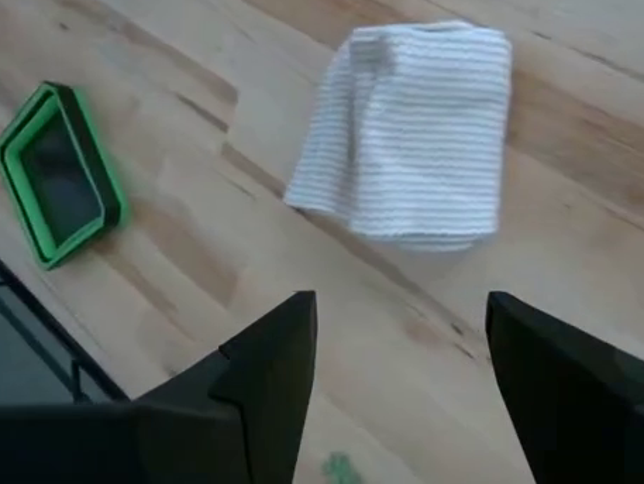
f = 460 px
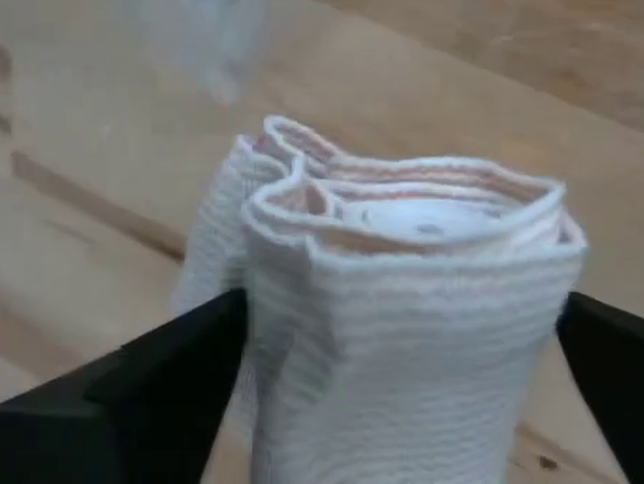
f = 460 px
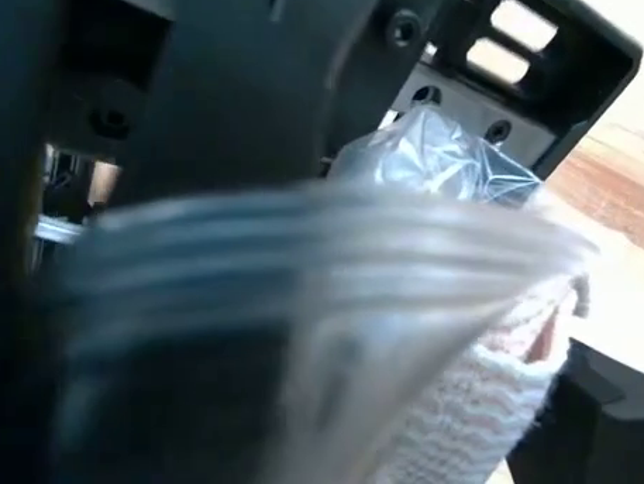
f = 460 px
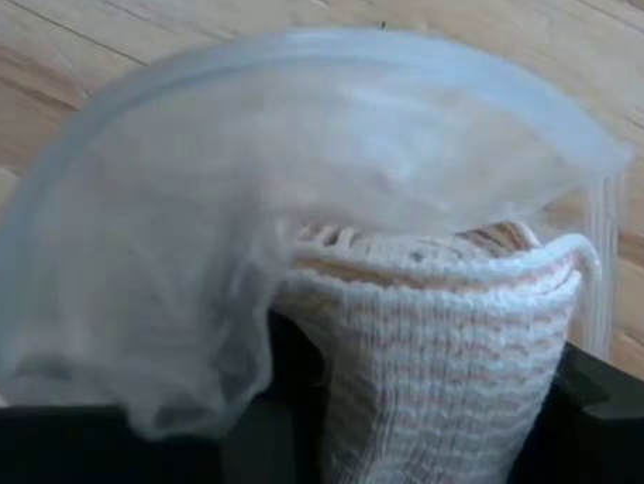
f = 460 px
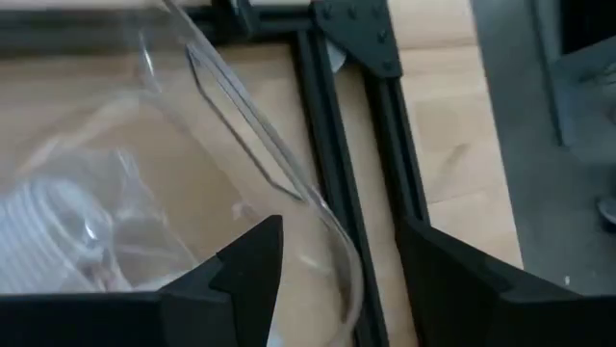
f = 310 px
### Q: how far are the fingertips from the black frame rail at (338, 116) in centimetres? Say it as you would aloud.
Thirteen centimetres

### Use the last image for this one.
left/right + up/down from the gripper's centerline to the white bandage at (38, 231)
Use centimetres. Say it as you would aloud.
Left sixteen centimetres and down three centimetres

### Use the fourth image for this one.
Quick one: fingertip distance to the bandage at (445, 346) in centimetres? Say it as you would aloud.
Five centimetres

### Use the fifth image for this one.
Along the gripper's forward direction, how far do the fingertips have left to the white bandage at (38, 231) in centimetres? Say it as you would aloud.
Five centimetres

